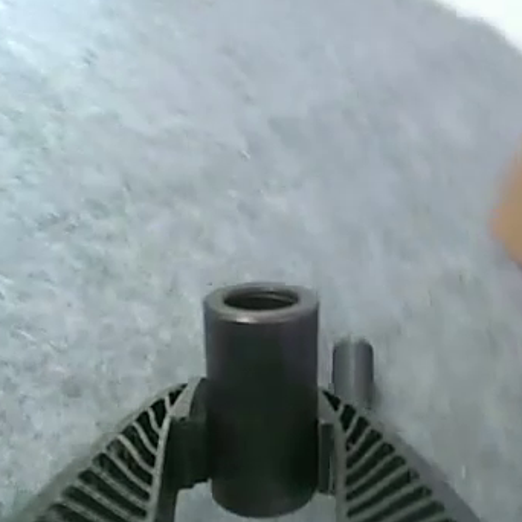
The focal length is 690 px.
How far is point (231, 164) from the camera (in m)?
0.381
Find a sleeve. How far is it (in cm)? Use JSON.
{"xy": [258, 354], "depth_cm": 11.6}
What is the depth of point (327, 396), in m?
0.132
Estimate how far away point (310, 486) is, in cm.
12.7
